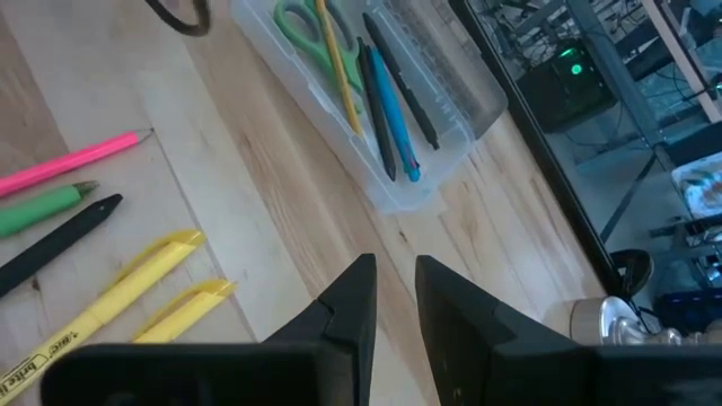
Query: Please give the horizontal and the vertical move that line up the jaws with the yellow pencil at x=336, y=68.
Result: 3.2 cm to the left and 5.6 cm up
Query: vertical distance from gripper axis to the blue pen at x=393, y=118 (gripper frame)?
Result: 1.4 cm up
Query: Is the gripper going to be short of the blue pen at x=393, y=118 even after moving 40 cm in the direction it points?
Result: No
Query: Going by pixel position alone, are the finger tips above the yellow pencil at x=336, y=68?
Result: No
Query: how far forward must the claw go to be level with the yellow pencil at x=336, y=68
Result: 22.9 cm
